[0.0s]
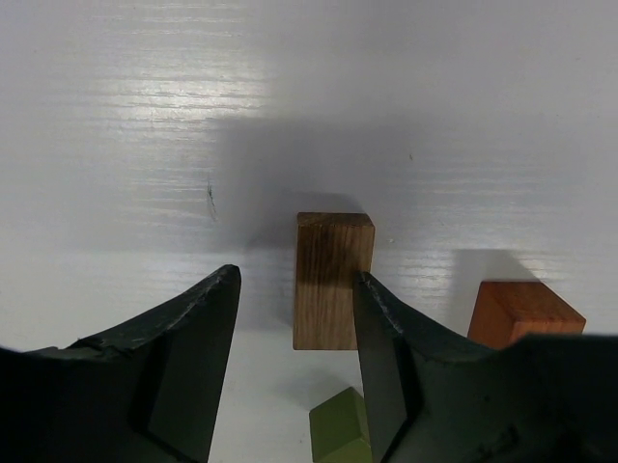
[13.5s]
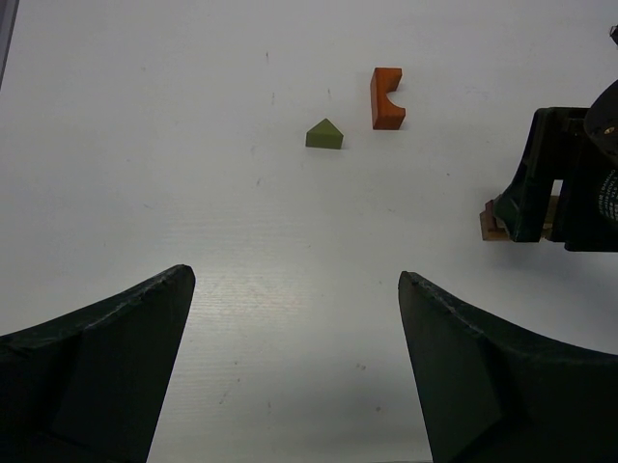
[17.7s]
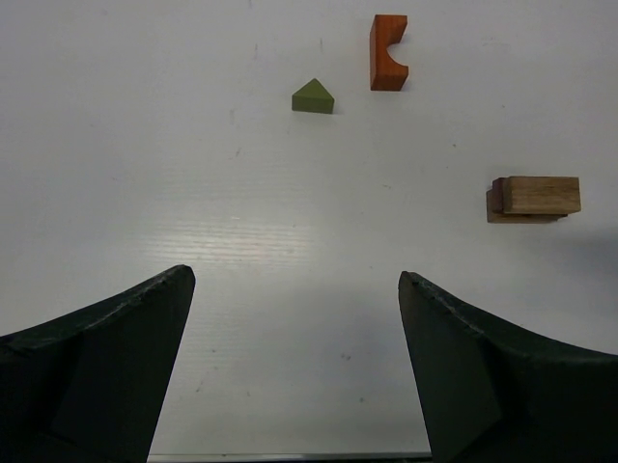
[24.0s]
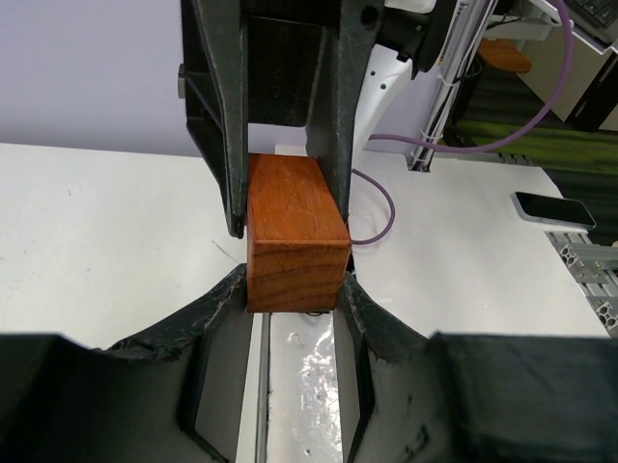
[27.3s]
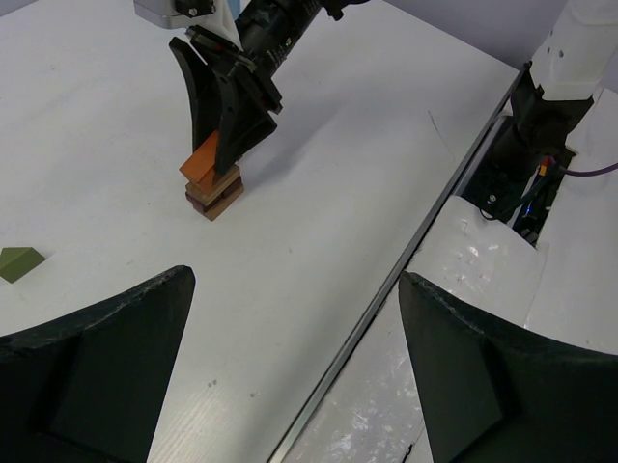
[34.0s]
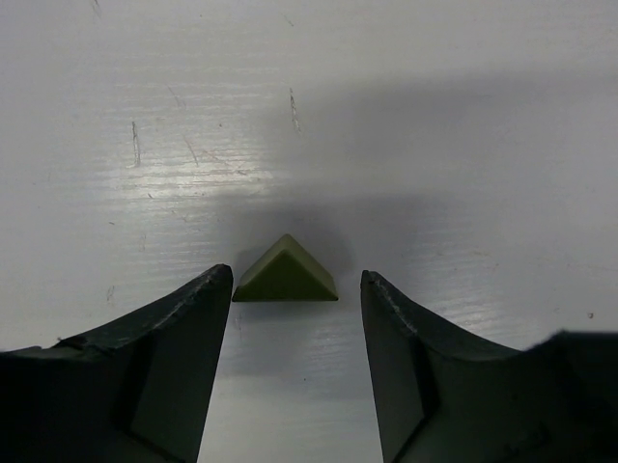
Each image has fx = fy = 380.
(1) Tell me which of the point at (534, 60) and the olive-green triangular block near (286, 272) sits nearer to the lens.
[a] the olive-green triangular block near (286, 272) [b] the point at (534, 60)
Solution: a
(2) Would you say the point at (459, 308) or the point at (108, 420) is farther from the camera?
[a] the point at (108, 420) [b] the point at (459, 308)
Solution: b
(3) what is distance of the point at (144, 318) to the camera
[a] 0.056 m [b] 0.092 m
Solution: b
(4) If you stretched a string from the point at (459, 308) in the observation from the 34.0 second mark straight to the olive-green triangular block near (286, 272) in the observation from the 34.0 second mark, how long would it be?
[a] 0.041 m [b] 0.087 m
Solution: b
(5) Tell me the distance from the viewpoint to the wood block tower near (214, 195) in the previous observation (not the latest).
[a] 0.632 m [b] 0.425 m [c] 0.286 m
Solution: b
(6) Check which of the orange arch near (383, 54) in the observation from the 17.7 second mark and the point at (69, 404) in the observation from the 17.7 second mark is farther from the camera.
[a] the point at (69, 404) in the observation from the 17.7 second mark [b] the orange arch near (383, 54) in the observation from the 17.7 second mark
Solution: b
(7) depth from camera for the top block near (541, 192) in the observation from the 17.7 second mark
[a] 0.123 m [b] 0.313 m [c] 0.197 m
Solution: b
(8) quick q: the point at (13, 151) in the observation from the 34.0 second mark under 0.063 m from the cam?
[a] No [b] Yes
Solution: a
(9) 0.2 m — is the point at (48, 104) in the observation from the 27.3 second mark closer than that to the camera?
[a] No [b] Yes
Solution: a
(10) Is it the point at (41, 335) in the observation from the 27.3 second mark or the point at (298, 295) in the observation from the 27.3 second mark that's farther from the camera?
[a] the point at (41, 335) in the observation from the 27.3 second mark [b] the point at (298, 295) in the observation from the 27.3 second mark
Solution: b
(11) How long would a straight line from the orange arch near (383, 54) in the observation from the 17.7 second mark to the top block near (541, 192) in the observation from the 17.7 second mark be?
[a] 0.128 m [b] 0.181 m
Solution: b
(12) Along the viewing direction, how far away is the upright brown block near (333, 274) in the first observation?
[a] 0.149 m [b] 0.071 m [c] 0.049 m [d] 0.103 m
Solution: a
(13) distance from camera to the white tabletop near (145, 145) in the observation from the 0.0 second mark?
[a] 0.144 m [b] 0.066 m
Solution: a
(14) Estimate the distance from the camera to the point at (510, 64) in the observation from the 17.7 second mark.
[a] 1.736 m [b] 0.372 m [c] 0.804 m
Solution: b
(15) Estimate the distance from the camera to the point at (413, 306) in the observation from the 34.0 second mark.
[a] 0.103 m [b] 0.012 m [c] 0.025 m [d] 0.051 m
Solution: a
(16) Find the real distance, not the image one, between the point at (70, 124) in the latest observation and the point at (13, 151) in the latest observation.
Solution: 0.026 m
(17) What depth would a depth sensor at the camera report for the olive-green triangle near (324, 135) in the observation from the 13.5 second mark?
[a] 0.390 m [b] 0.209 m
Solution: a
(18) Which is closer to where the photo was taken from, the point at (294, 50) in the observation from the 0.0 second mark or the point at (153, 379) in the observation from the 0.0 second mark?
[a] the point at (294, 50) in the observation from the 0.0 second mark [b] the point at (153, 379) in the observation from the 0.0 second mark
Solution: b
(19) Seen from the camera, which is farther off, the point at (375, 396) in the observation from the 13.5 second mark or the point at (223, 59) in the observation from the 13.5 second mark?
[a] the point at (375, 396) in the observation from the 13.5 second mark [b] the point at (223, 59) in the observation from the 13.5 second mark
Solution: b
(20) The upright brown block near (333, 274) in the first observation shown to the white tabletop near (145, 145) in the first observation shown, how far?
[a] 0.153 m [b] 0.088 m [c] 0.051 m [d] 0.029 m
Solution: b
